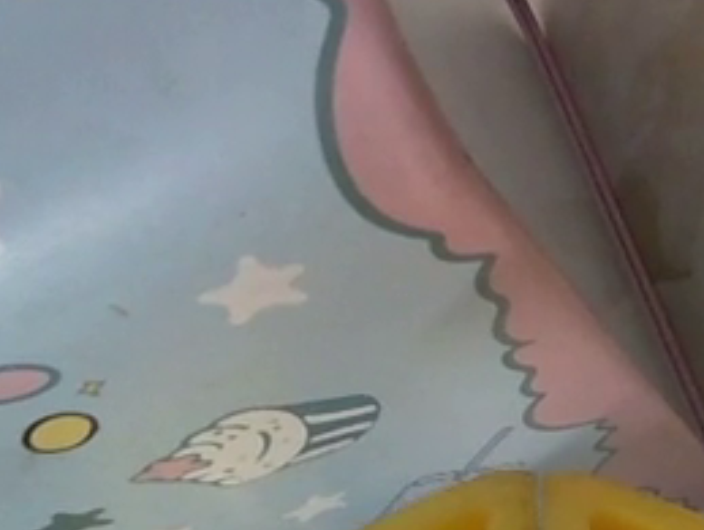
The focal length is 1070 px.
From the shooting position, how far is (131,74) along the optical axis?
0.07 m

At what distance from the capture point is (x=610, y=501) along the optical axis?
84mm

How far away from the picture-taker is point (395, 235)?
2.87 inches

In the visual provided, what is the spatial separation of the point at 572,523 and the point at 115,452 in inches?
1.40

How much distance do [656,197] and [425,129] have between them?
157 millimetres

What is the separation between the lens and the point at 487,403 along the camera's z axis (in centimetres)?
10.1

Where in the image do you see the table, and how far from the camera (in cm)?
[77,85], 6.9 cm

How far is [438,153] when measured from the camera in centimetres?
6.8

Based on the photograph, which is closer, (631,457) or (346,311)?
(346,311)

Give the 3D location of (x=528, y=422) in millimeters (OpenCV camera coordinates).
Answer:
(18, 16, 107)

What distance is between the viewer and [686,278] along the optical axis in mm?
207

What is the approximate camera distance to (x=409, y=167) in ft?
0.22

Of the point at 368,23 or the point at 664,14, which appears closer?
the point at 368,23

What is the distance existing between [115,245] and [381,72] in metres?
0.02

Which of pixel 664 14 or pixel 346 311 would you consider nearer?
pixel 346 311

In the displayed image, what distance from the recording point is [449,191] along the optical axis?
7.0cm

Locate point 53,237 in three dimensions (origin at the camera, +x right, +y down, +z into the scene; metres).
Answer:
(-0.017, -0.002, 0.068)
